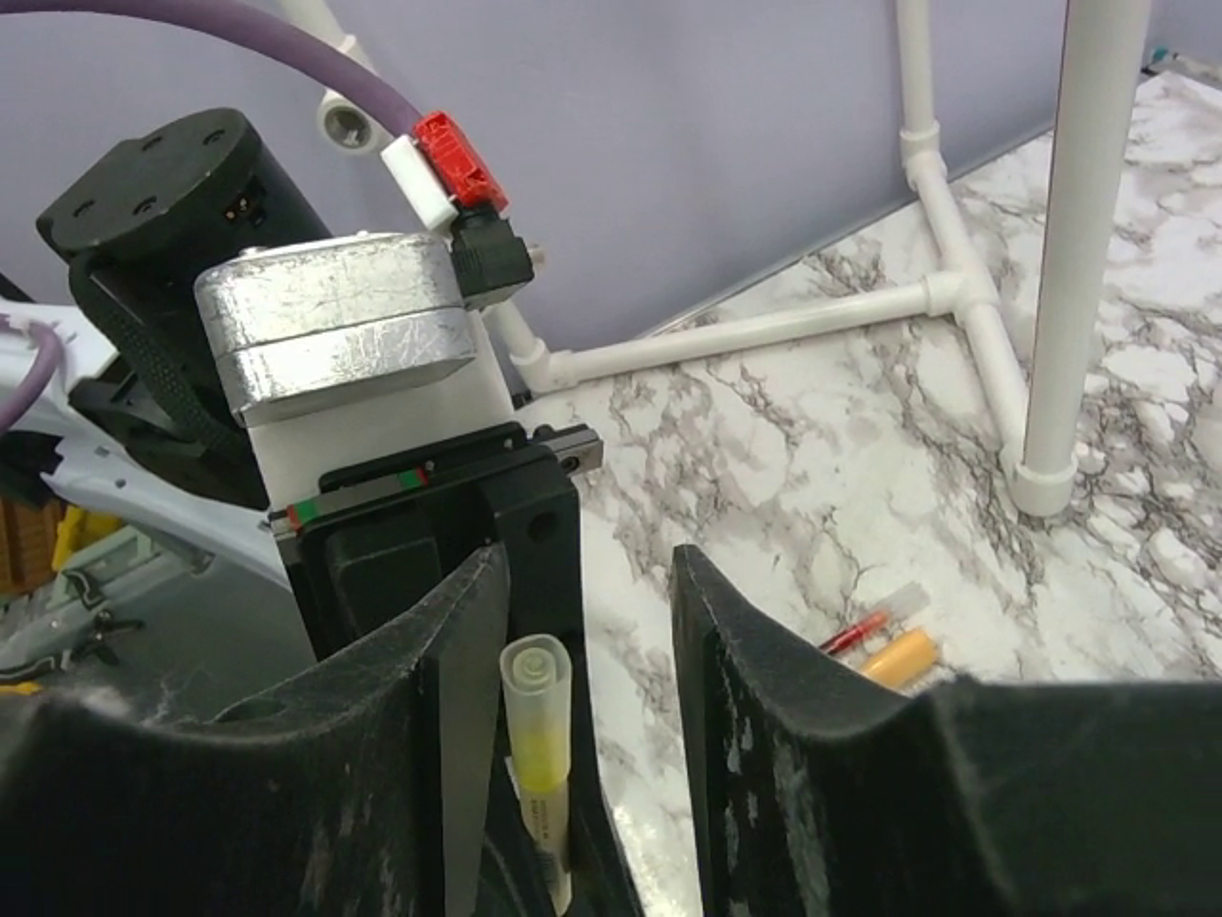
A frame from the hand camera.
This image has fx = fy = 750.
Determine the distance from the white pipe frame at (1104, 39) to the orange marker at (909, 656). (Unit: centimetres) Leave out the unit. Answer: 31.3
